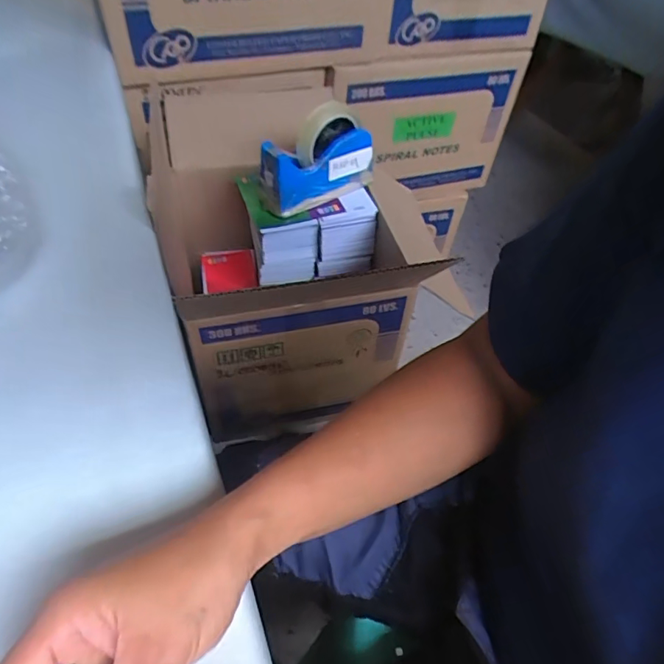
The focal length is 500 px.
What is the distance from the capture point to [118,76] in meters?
0.730

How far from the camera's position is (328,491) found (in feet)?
0.898

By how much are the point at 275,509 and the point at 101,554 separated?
10.6cm

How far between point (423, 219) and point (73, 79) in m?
0.729

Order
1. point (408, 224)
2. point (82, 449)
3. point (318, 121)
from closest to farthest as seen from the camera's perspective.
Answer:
point (82, 449)
point (318, 121)
point (408, 224)

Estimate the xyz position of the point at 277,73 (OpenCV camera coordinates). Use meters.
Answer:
(-0.088, -0.415, 0.813)

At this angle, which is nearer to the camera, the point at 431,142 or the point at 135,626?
the point at 135,626

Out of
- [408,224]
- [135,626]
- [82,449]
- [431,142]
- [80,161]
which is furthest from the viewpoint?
[408,224]

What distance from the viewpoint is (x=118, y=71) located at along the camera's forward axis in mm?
728

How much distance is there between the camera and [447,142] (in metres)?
1.031

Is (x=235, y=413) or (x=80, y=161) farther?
(x=80, y=161)

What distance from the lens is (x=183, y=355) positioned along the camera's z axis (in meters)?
0.371

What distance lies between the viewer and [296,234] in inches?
27.64

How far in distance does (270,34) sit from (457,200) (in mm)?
566

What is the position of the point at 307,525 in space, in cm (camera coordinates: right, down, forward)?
(-1.3, 10.2, 26.7)

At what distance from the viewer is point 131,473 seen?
30.7cm

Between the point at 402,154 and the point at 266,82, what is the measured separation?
1.043 feet

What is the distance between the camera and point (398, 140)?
0.981 metres

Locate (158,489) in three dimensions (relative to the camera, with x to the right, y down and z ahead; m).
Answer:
(-0.104, 0.094, 0.303)

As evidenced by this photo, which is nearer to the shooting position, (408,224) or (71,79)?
(71,79)

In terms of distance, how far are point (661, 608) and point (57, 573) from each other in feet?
0.956

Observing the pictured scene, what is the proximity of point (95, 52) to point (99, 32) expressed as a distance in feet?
0.115

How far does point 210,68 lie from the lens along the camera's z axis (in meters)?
0.751
